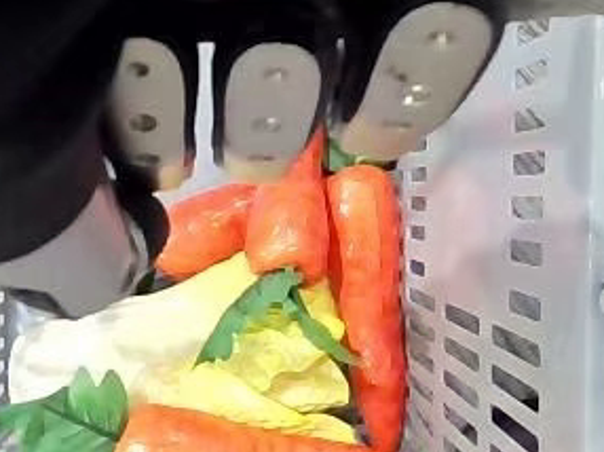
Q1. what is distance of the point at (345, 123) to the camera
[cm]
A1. 10.5 centimeters.

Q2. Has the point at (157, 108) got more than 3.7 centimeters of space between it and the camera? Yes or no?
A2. Yes.

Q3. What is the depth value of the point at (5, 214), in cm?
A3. 6.8 centimeters.

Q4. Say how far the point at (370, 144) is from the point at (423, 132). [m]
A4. 0.008 meters.

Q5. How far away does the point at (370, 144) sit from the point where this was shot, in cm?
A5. 10.8 centimeters.

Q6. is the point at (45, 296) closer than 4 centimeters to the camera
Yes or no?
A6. No.

